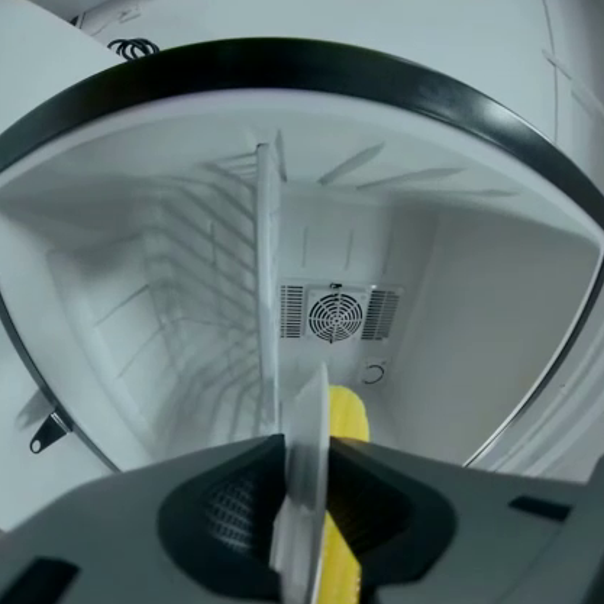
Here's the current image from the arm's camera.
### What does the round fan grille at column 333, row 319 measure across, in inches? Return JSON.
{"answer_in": 3.2}

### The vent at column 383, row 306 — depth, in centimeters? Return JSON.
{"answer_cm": 33.3}

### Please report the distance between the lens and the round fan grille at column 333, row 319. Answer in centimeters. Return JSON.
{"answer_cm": 32.8}

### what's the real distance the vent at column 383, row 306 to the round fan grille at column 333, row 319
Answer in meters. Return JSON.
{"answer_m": 0.082}

